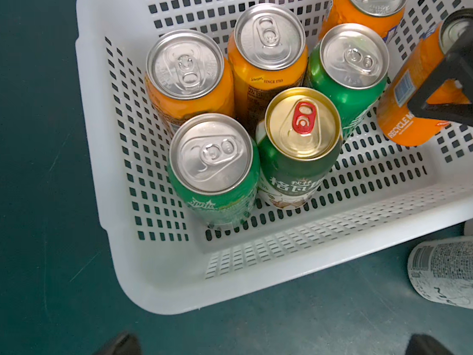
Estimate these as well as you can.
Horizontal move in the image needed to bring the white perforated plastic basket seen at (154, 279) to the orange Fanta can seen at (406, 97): right.
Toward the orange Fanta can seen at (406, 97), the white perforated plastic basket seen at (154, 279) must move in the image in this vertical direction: up.
